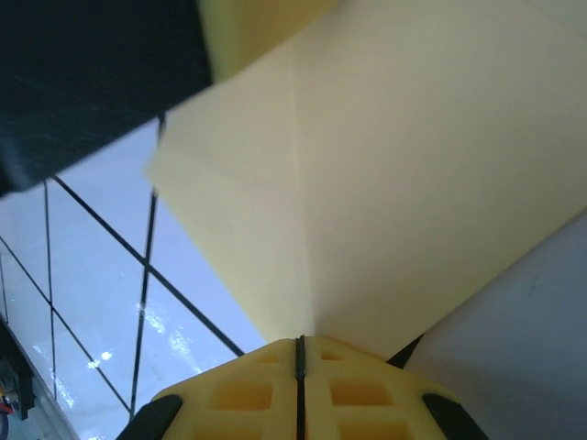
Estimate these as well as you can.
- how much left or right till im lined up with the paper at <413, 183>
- 2.2 centimetres to the right
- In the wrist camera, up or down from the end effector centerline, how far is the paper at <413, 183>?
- 4.7 centimetres up
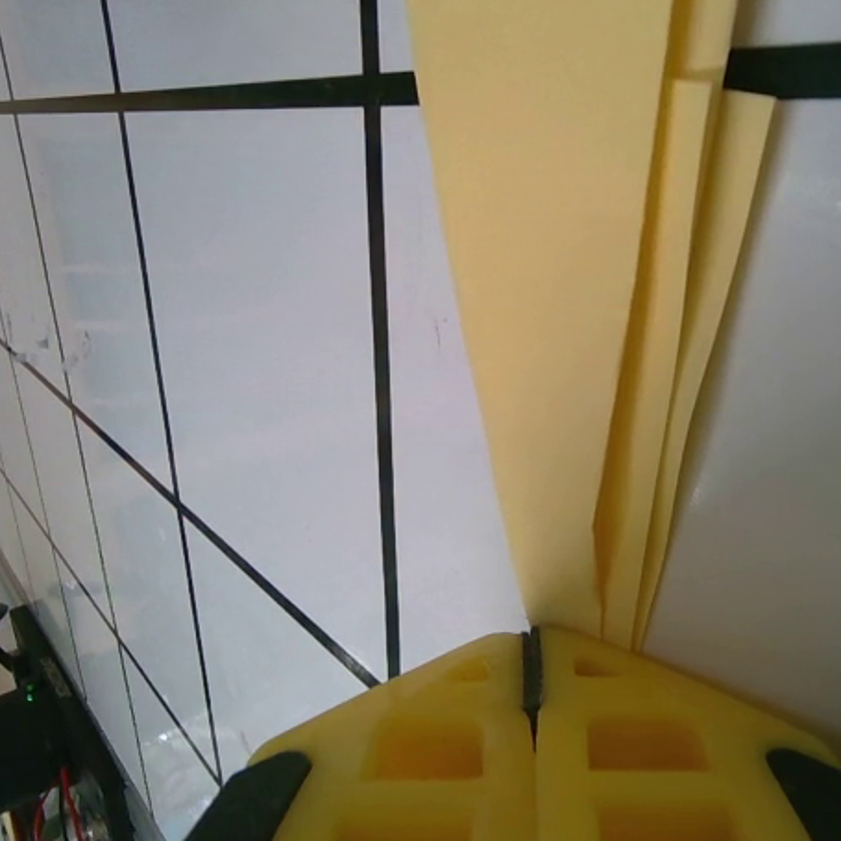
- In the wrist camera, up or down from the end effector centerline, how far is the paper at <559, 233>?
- 5.5 centimetres up
